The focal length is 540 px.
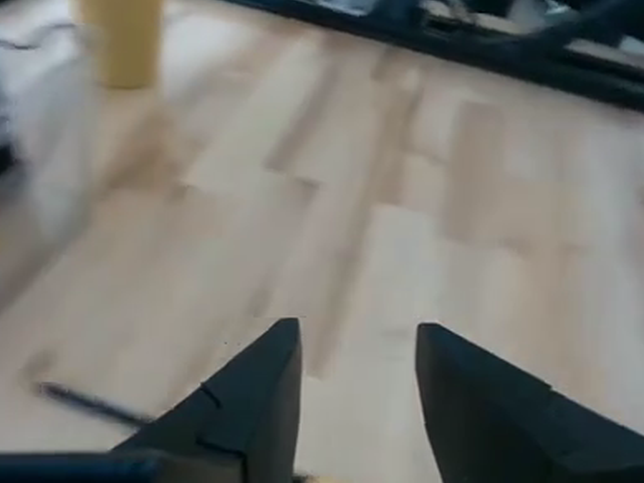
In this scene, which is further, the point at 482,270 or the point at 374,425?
the point at 482,270

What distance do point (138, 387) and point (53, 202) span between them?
0.477ft

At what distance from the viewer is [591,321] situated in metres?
0.33

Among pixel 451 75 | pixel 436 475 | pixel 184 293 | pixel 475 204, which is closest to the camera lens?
pixel 436 475

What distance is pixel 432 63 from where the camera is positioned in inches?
22.49

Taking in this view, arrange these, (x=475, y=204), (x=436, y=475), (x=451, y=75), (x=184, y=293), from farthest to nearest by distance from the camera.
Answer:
(x=451, y=75) → (x=475, y=204) → (x=184, y=293) → (x=436, y=475)

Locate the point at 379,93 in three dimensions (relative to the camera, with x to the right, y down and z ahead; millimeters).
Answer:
(54, -138, 502)

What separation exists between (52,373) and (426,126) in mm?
352

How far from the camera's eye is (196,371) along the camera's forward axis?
25.9cm

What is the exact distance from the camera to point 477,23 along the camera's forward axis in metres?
0.62

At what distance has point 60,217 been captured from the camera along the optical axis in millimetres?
318

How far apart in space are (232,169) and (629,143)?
379 millimetres

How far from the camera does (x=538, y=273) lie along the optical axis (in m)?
0.35

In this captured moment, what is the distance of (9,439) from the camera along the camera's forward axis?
220 mm

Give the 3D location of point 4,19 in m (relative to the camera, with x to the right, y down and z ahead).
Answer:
(-0.297, -0.208, 0.493)

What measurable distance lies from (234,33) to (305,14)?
0.09 meters

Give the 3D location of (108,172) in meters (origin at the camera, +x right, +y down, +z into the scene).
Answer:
(-0.144, -0.046, 0.357)

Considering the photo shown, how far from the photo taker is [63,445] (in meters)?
0.22

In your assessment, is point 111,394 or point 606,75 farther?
point 606,75

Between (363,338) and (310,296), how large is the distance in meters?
0.04

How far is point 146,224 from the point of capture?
1.075ft

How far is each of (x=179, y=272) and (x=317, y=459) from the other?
0.13m

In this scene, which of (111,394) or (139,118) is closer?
(111,394)
